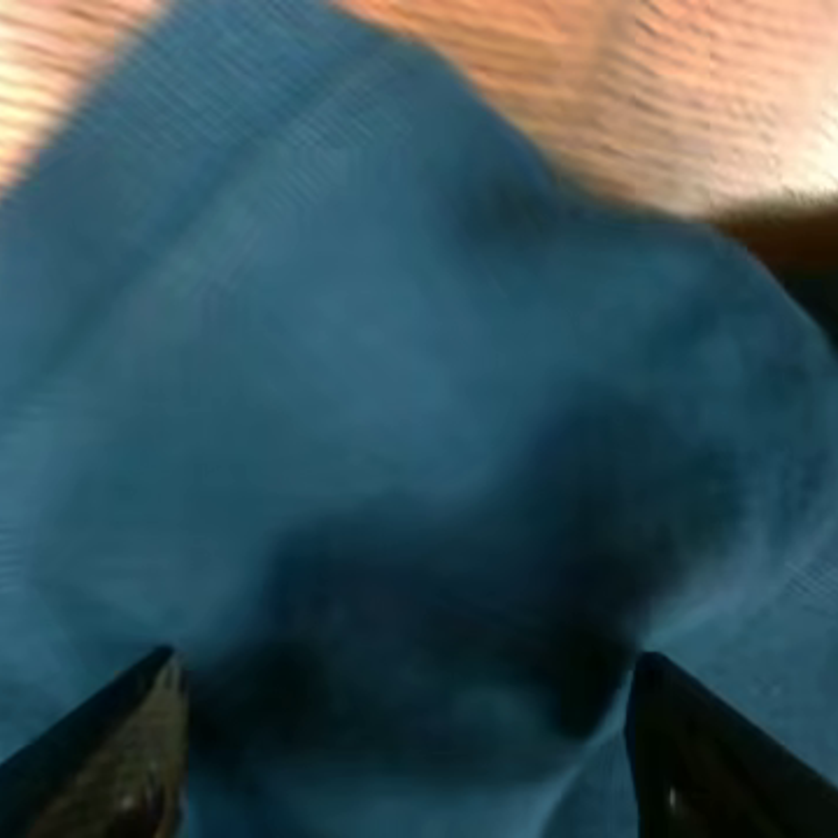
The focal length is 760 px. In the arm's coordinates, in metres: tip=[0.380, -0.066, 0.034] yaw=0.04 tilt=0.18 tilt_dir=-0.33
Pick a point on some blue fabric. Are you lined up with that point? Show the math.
Blue fabric: pixel (378, 427)
Going straight down, the gripper lands at: (378, 546)
Offset right in the image: about 0.001 m
Offset up in the image: about 0.020 m
Image right, in the arm's axes = (cos(yaw), sin(yaw)) = (cos(0.04), sin(0.04)) = (0.999, 0.040)
Image up, in the arm's axes = (-sin(yaw), cos(yaw)) = (-0.040, 0.999)
Move = offset right * image right + offset up * image up = 0.001 * (0.999, 0.040) + 0.020 * (-0.040, 0.999) = (0.000, 0.020) m
Goal = tip + move = (0.380, -0.066) + (0.000, 0.020) = (0.380, -0.046) m
Length of the move = sqrt(0.000^2 + 0.020^2) = 0.02000 m
Lined up (within 0.02 m)? 0.02000 >= 0.02, so no
